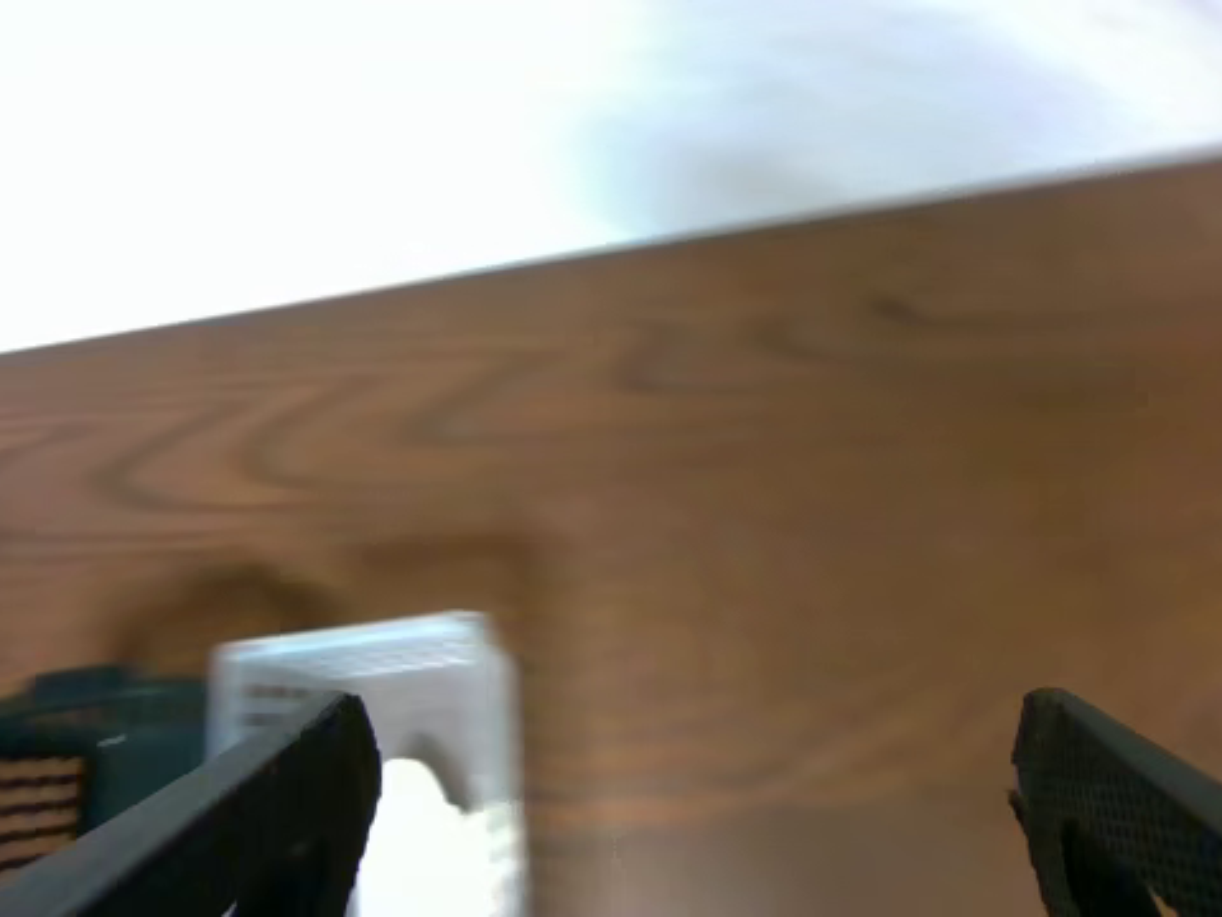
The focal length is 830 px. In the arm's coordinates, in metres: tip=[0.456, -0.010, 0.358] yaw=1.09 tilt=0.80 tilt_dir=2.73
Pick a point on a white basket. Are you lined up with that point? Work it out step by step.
White basket: pixel (451, 691)
Spot straight below the gripper: (731, 772)
Gap right in the picture ≈ -0.155 m
Gap up in the picture ≈ 0.040 m
Picture right, in the arm's axes = (cos(yaw), sin(yaw)) = (cos(1.09), sin(1.09)) = (0.462, 0.887)
Picture up, in the arm's axes = (-sin(yaw), cos(yaw)) = (-0.887, 0.462)
Move = gap right * picture right + gap up * picture up = -0.155 * (0.462, 0.887) + 0.040 * (-0.887, 0.462) = (-0.107, -0.119) m
Goal = tip + move = (0.456, -0.010) + (-0.107, -0.119) = (0.349, -0.129) m
Distance to move = sqrt((-0.107)^2 + (-0.119)^2) = 0.160 m
Lined up (within 0.02 m)? 0.160 >= 0.02, so no
